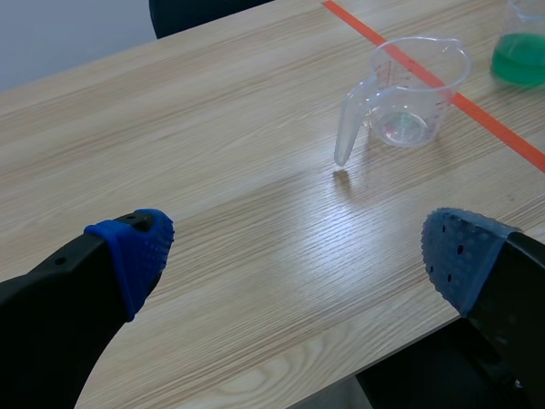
So how far away from us is the surface at (524, 261) in this picture? Answer in a sentence. The depth is 8.0 cm.
Let me know the depth of the surface at (228, 5). Tell me briefly. 64.4 cm, roughly.
What's the camera depth reading for the surface at (182, 157)? Tell me briefly. Approximately 42.3 cm.
Which is farther away in this picture, the surface at (176, 21) or the surface at (92, 52)? Answer in a sentence. That would be the surface at (92, 52).
How far is the surface at (197, 173) located from the surface at (182, 157)? Answer in a sentence. I get 3.6 cm.
Compute the depth of the surface at (392, 6) in camera coordinates. Tell me briefly. Maybe 58.3 cm.
